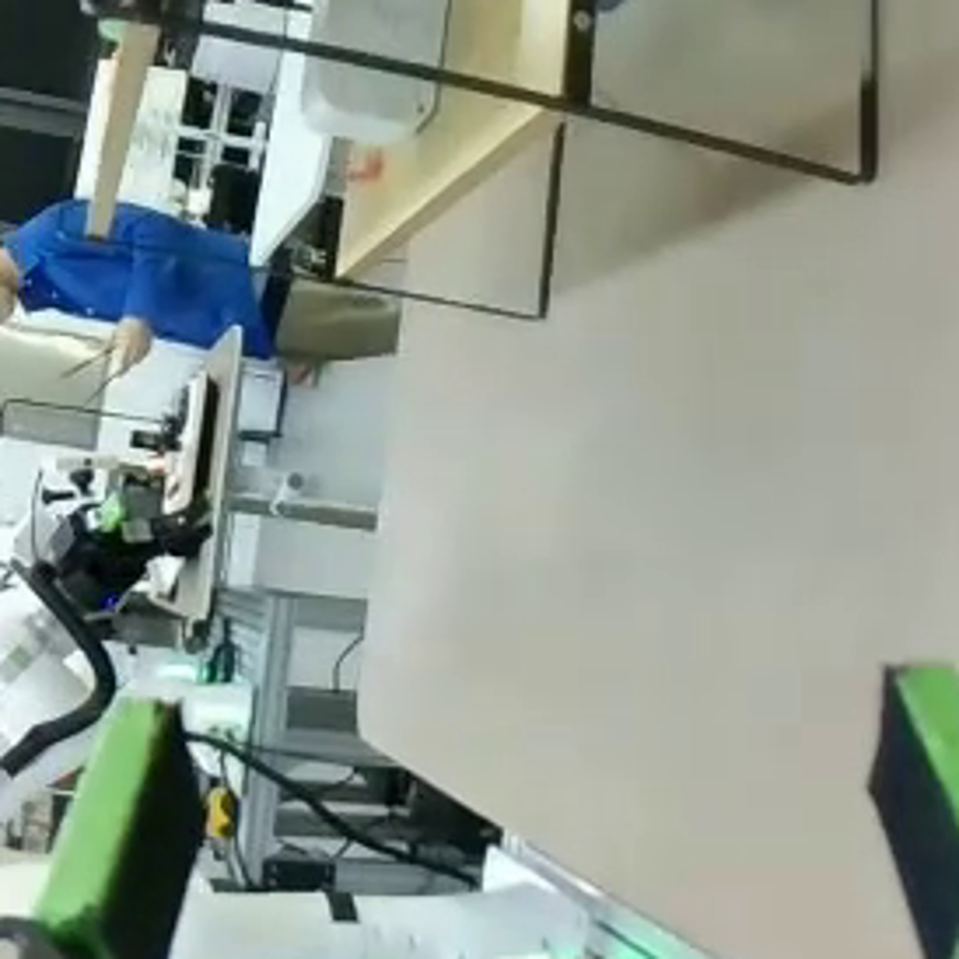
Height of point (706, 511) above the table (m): 0.000
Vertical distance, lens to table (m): 0.339
